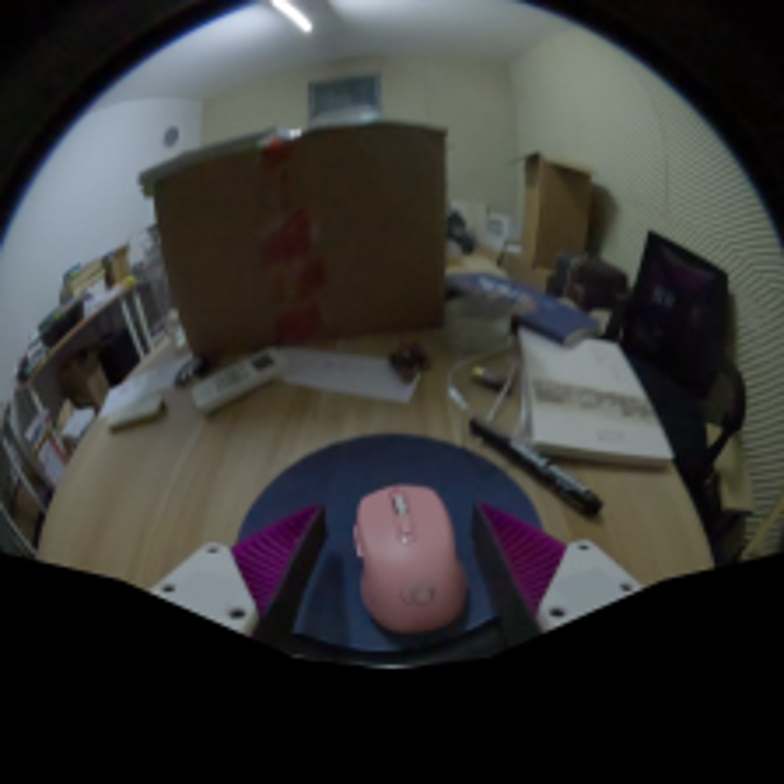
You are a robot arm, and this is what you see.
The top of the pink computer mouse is 52 mm above the tabletop.
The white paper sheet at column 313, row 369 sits 391 mm from the camera.
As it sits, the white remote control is 18 mm tall.
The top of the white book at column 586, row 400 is 18 mm above the tabletop.
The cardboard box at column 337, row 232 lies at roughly 356 mm from the camera.
